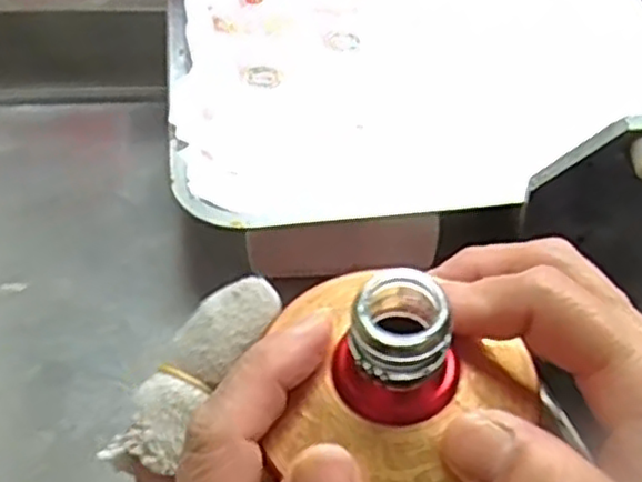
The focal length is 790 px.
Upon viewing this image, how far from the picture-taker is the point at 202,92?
18.93 inches

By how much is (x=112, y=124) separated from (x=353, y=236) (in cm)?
21.5

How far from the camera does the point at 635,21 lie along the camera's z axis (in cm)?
56.7

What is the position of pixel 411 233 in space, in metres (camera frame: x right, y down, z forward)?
(0.051, -0.004, 0.448)

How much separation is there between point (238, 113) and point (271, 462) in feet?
0.985

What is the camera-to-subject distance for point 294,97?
0.495m

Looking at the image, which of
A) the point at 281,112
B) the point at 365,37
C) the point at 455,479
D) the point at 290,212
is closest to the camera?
the point at 455,479

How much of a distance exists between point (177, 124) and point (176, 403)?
0.255m

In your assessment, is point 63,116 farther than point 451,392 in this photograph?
Yes

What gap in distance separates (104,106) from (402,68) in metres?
0.216

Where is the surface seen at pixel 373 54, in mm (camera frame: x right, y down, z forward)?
(35, -121, 525)

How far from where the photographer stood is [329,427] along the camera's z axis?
20.8 cm

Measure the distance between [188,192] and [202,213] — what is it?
0.63 inches

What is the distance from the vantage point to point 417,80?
1.663 feet

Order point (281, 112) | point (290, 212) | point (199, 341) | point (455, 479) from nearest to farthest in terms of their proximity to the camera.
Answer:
point (455, 479)
point (199, 341)
point (290, 212)
point (281, 112)

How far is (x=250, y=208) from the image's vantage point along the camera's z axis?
42.3 centimetres

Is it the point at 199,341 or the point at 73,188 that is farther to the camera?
the point at 73,188

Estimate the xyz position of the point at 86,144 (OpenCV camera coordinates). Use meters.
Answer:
(-0.162, -0.066, 0.570)

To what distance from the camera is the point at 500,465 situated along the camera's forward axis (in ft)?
0.623

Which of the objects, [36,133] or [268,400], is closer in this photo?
[268,400]

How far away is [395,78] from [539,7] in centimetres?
14.4

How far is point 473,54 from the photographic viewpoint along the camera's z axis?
0.533 metres

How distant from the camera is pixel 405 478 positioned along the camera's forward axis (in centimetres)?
20.0
